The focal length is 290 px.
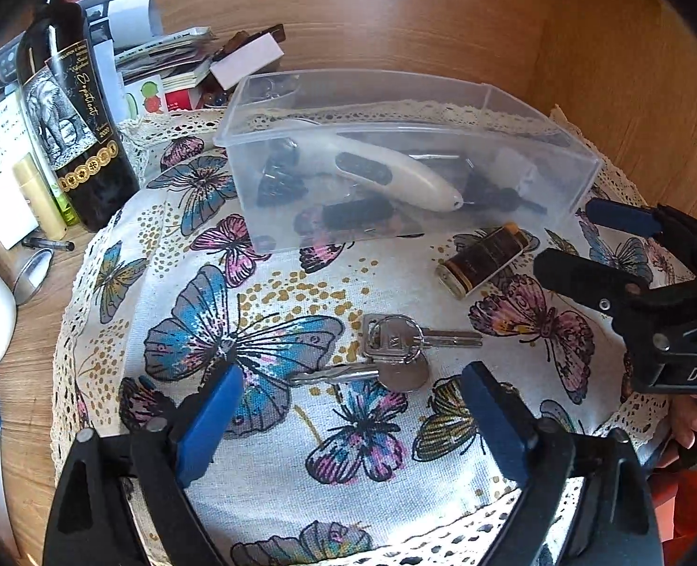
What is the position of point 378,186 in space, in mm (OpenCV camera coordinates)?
(15, -48, 137)

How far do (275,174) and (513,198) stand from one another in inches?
5.88

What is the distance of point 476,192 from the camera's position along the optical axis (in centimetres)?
15.4

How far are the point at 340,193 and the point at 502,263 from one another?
0.102 m

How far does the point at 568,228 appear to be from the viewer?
199 millimetres

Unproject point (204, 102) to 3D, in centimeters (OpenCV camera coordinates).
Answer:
(-15.0, -18.7, 22.9)

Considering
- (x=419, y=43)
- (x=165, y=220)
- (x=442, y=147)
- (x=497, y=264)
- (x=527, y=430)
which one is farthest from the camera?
(x=419, y=43)

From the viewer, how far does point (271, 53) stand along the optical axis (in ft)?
0.706

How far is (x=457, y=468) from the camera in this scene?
93 millimetres

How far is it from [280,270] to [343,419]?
0.275 feet

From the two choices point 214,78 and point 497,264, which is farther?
point 214,78

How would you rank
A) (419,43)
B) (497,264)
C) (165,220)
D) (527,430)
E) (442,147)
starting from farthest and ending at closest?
(419,43) → (165,220) → (497,264) → (442,147) → (527,430)

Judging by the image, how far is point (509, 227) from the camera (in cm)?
17.1

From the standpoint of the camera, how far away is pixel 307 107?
0.254 meters

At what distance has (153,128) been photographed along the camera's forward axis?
0.640 ft

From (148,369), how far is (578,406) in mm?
214

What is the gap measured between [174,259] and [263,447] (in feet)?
0.395

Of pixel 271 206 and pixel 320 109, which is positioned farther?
pixel 320 109

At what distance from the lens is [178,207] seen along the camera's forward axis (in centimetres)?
17.9

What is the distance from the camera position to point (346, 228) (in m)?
0.157

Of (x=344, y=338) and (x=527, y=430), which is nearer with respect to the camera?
(x=527, y=430)

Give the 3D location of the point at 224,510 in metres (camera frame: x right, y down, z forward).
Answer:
(-0.048, 0.087, 0.077)

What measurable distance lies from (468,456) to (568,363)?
0.082m
